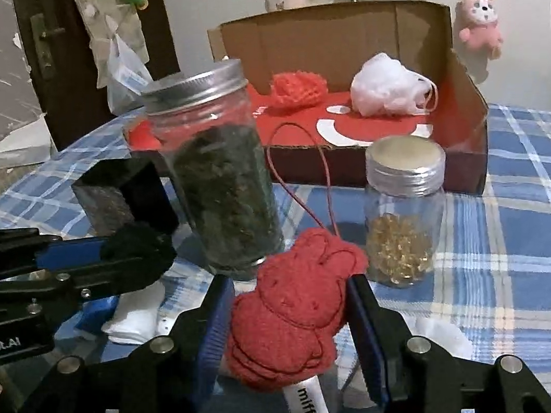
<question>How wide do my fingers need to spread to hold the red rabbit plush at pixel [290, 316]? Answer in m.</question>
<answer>0.039 m wide.</answer>
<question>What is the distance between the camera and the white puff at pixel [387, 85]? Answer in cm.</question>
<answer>It's about 34.5 cm away.</answer>
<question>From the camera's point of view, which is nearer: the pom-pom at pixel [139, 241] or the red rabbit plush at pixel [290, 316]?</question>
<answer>It's the red rabbit plush.</answer>
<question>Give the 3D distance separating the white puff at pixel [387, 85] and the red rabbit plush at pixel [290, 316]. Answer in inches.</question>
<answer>Looks like 12.5 in.</answer>
